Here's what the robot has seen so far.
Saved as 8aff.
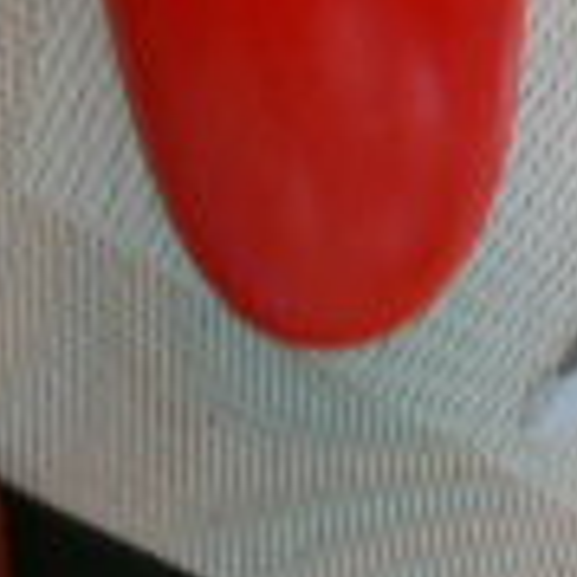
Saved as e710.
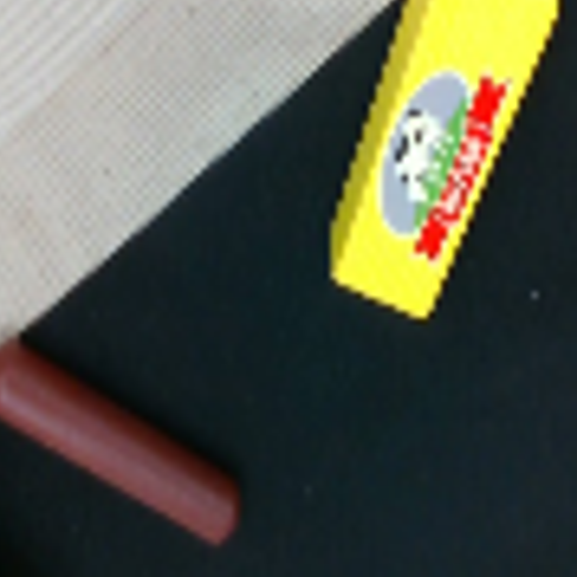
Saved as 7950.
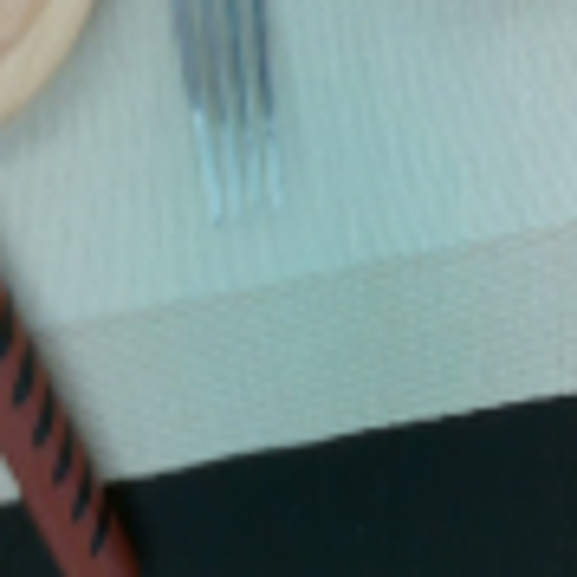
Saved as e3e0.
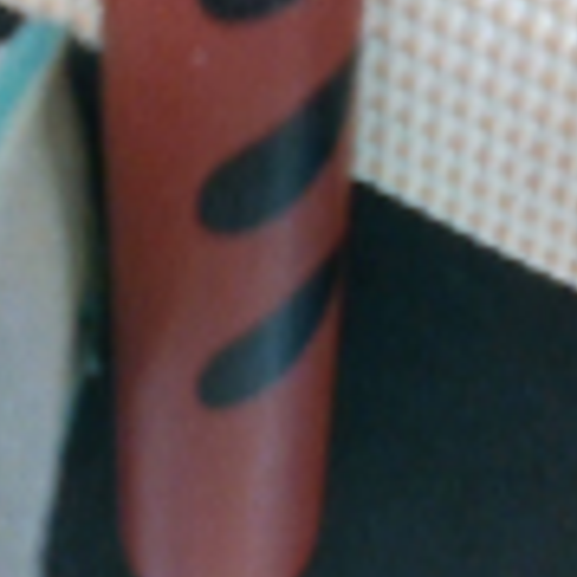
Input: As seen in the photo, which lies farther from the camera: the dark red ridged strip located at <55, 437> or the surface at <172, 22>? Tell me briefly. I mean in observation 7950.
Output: The dark red ridged strip located at <55, 437>, I'd say.
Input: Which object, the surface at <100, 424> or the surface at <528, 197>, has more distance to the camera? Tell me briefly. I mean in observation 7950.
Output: Probably the surface at <100, 424>.
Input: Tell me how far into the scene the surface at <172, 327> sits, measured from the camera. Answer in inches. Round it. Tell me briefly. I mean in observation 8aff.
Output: Roughly 5 inches.
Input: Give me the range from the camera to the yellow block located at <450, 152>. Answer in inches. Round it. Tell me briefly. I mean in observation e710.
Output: About 9 inches from the camera.
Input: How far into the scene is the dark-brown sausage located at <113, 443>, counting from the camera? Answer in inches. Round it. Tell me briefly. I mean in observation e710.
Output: Estimated at 12 inches.
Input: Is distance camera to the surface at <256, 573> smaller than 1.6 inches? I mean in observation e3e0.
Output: no
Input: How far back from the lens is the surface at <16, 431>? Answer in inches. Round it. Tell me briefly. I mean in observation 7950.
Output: Maybe 9 inches.
